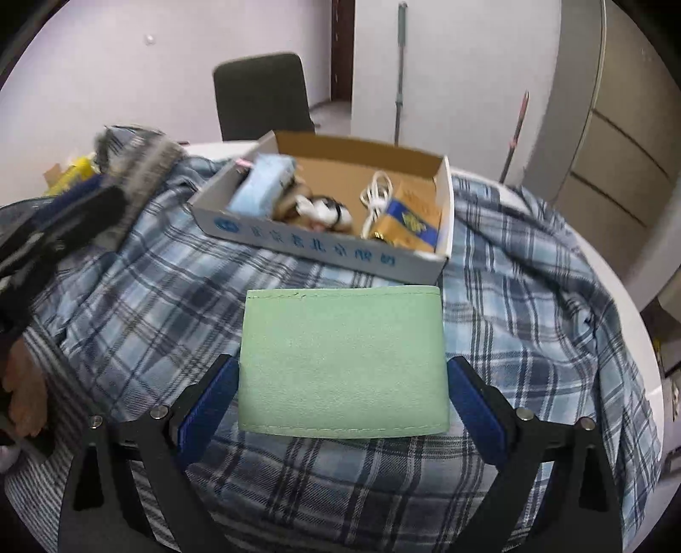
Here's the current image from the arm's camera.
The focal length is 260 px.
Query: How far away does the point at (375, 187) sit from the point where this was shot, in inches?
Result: about 10.3 inches
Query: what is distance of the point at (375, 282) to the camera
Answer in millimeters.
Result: about 216 millimeters
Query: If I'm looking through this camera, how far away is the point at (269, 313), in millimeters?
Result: about 122 millimeters
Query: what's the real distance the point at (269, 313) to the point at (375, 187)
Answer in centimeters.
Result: about 19.4 centimeters
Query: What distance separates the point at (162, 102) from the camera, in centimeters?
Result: about 114.4 centimeters
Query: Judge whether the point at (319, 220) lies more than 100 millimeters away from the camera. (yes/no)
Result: yes
